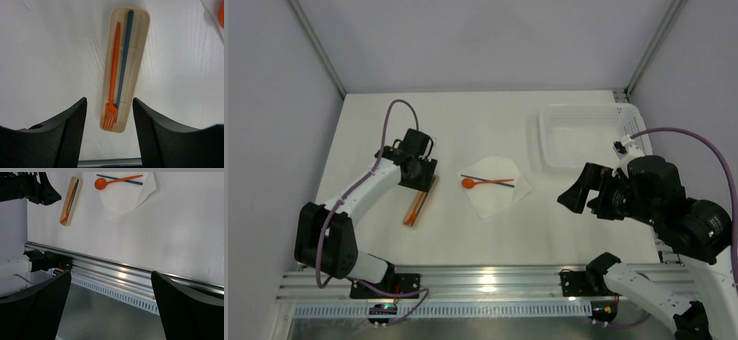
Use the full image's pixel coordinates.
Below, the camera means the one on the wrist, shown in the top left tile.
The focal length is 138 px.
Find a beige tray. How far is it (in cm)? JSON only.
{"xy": [138, 52], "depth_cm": 19.8}
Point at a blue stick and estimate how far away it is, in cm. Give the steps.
Pixel: (124, 59)
Opposite edges: (117, 107), (131, 10)
Size in the image = sqrt((131 - 117)^2 + (107 - 10)^2) = 98 px
Actual size: about 15.0 cm
Distance from the camera = focal length * actual size / size in the image = 138 * 15.0 / 98 = 21.1 cm
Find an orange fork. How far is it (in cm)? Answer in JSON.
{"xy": [112, 84], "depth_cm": 21.8}
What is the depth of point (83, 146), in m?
0.311
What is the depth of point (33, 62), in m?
0.226
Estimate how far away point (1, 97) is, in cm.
27.0
